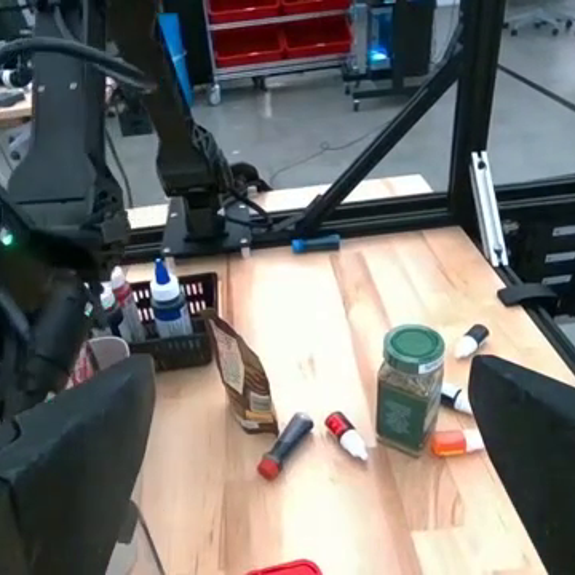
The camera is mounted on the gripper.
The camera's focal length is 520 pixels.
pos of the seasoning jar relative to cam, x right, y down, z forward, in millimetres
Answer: (109, 41, 393)
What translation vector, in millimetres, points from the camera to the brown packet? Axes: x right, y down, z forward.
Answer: (-23, 68, 441)
